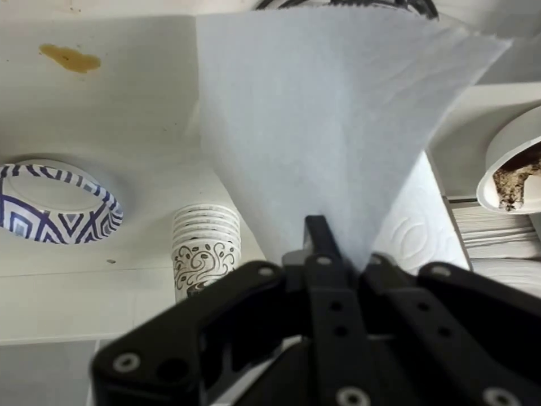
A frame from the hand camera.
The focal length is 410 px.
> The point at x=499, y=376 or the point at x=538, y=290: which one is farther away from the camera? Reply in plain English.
Farther: the point at x=538, y=290
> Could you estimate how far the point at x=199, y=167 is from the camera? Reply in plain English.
Looks like 17.6 inches.
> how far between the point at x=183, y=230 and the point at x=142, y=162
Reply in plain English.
It's about 4.1 inches.
